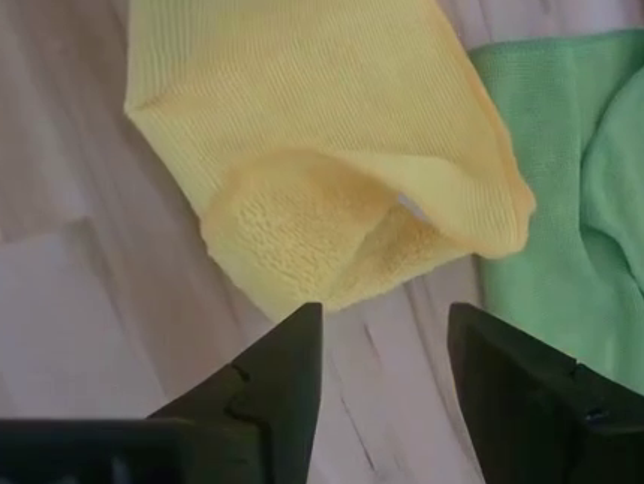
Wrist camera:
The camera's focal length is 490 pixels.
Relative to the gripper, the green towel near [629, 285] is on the right.
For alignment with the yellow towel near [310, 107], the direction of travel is left.
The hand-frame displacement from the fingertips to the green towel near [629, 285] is 15.8 cm right, 7.0 cm down and 15.9 cm forward.
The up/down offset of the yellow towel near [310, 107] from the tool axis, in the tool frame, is 3.5 cm up.
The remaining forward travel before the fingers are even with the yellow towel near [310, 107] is 11.0 cm.
